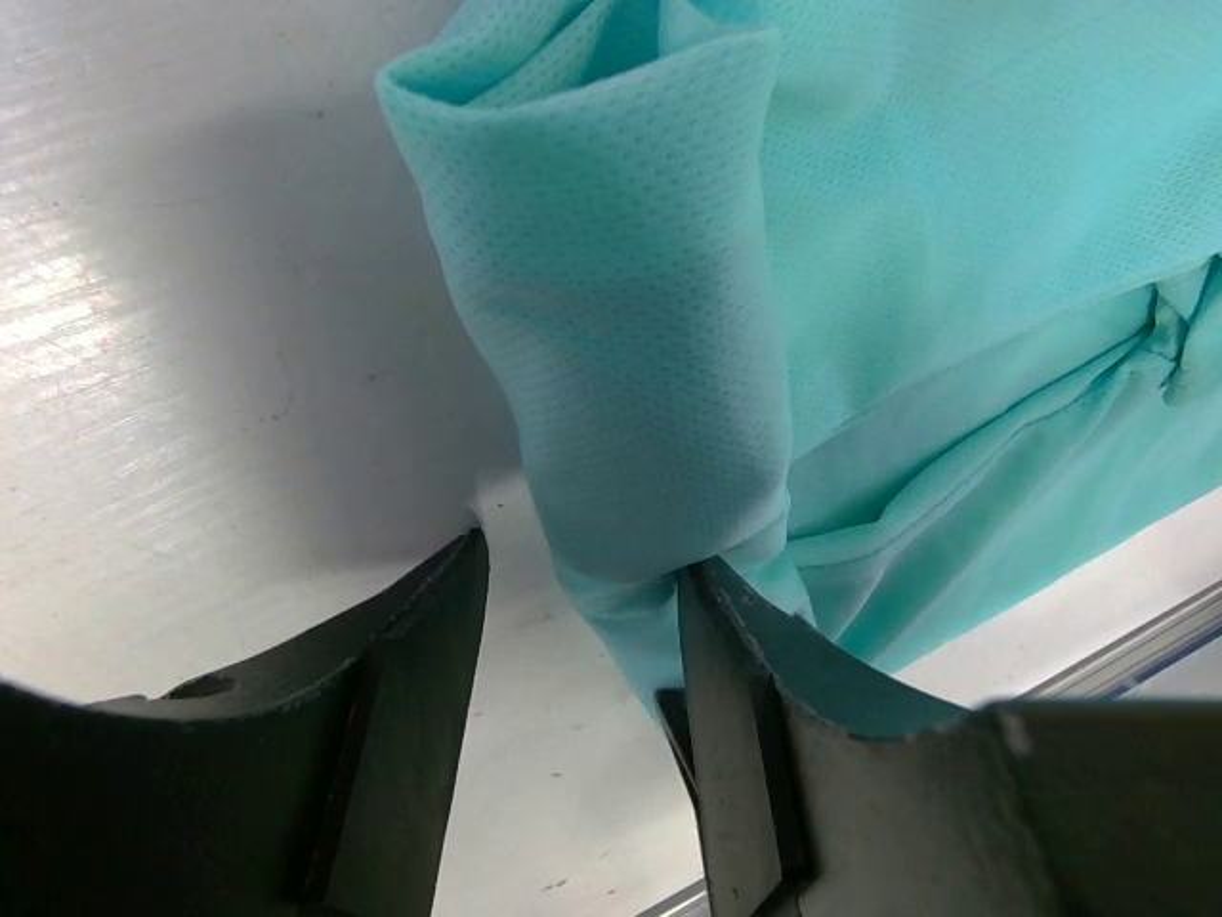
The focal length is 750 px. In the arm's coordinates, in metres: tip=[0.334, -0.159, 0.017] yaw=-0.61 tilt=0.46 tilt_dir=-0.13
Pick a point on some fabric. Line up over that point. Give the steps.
Fabric: at (837, 287)
Where the gripper would land: (578, 552)
Error right in the picture: about 0.056 m
Error up in the picture: about 0.045 m
Picture right, in the arm's axes = (cos(yaw), sin(yaw)) = (cos(-0.61), sin(-0.61)) = (0.820, -0.573)
Picture up, in the arm's axes = (-sin(yaw), cos(yaw)) = (0.573, 0.820)
Move = error right * picture right + error up * picture up = 0.056 * (0.820, -0.573) + 0.045 * (0.573, 0.820) = (0.072, 0.005) m
Goal = tip + move = (0.334, -0.159) + (0.072, 0.005) = (0.406, -0.154) m
Distance to move = sqrt(0.072^2 + 0.005^2) = 0.072 m
Lined up to begin with (within 0.02 m)? 0.072 >= 0.02, so no
